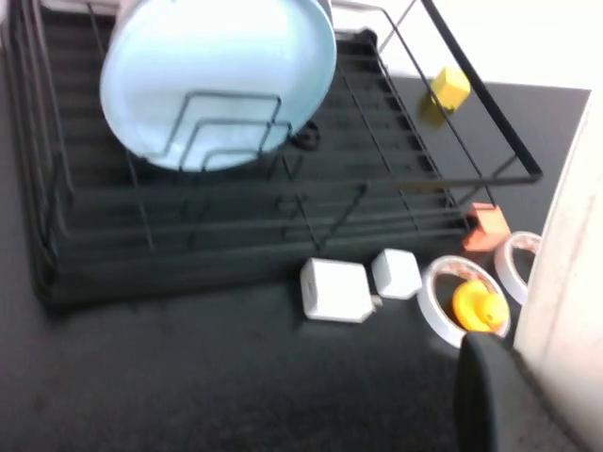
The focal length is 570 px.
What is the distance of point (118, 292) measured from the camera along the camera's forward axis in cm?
46.1

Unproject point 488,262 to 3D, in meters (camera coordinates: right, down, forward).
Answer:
(0.214, 0.032, 0.642)

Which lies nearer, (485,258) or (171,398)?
(171,398)

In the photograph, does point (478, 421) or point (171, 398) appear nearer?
point (478, 421)

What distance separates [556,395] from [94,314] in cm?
40.7

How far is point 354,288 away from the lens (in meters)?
0.52

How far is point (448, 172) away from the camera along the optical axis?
725 mm

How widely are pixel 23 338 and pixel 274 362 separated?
0.640 ft

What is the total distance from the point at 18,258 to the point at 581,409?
0.45 meters

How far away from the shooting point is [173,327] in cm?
46.9

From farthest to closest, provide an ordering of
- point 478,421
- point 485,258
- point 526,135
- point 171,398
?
1. point 526,135
2. point 485,258
3. point 171,398
4. point 478,421

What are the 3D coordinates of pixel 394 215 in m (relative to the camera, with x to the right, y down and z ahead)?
(0.106, -0.020, 0.625)

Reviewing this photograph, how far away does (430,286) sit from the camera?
0.57m

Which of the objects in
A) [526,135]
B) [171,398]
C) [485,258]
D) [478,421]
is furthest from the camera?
[526,135]

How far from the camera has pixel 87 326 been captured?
443 mm

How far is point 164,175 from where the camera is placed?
544 mm

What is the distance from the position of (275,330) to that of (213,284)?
0.07 metres

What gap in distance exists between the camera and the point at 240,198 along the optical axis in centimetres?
56.7

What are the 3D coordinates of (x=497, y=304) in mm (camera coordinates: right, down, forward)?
(197, 70, 566)

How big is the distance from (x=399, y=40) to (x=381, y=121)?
112 millimetres

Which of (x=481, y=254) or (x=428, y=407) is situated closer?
(x=428, y=407)

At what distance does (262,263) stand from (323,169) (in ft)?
0.56

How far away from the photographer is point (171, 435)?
1.373ft
